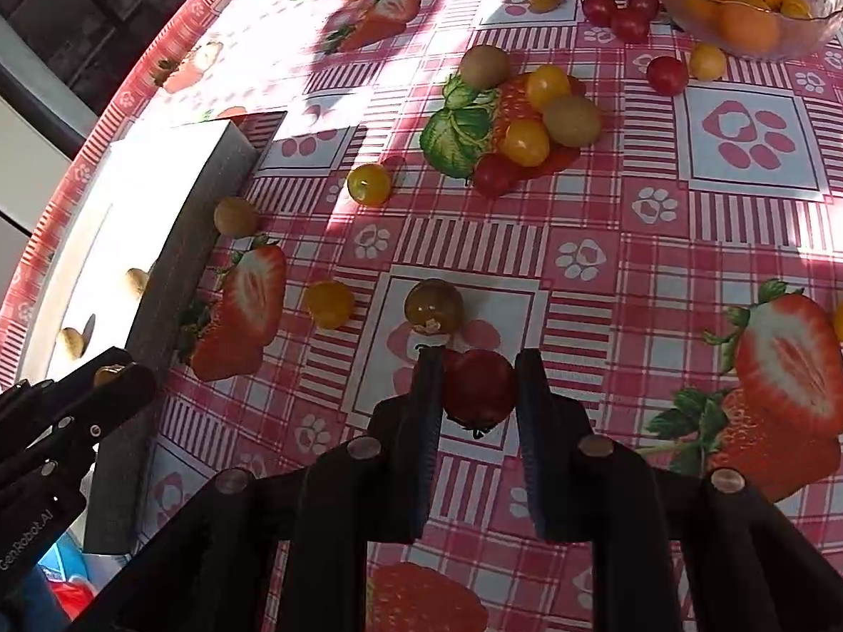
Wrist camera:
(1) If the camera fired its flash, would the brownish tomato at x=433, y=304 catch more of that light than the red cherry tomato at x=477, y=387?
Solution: No.
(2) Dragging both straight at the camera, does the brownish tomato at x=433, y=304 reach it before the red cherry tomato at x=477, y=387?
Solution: No.
